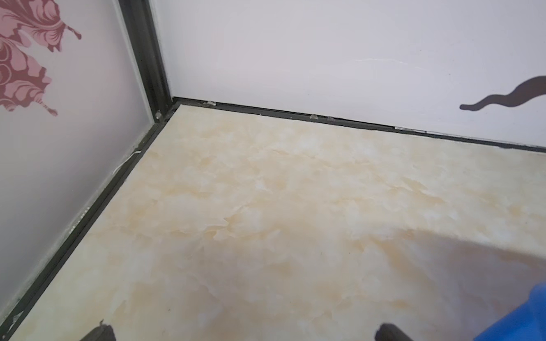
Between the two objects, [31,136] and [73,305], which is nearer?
[73,305]

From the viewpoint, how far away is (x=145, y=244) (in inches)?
10.42

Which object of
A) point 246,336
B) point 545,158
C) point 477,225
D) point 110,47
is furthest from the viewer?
point 545,158

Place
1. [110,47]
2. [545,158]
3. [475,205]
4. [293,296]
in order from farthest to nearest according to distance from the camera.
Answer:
[545,158]
[110,47]
[475,205]
[293,296]

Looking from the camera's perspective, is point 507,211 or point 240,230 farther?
point 507,211

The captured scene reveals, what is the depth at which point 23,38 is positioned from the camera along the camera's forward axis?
0.25 metres

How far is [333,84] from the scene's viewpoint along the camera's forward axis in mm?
432

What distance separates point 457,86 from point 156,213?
0.42 m

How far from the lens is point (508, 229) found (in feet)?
1.02

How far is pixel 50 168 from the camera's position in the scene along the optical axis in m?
0.29

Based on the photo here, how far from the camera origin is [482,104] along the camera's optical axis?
41.9cm

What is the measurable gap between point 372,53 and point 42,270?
484mm

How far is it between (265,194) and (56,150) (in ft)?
0.81

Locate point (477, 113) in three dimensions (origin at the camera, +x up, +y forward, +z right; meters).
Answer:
(0.072, 0.426, 0.279)

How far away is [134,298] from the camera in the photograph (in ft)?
0.75

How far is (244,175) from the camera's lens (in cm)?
34.3

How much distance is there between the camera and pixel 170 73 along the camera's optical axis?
460 mm

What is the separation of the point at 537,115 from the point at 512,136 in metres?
0.03

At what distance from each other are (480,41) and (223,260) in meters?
0.39

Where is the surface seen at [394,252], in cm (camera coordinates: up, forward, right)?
(-7.6, 28.1, 11.5)

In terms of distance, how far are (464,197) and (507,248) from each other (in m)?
0.06

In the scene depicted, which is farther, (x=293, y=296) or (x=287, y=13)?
(x=287, y=13)

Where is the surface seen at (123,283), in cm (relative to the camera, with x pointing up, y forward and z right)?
(-9.8, 23.5, -14.0)
